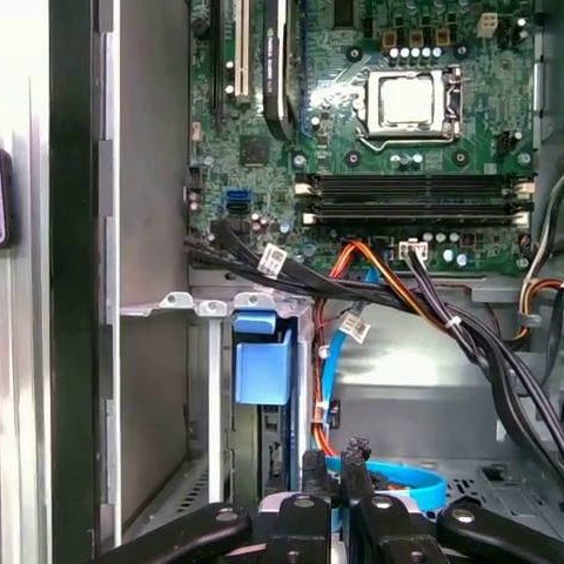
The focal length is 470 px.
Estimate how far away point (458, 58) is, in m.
0.32
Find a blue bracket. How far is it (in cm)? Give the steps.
Position in the image: (264, 341)
Edges: (263, 311), (263, 404)
Apparent size = 404 - 311 = 93 px
Actual size ≈ 4.0 cm
Distance = focal length * actual size / apparent size = 470 * 4.0 / 93 = 20.2 cm
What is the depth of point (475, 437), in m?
0.35
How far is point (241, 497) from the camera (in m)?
0.21
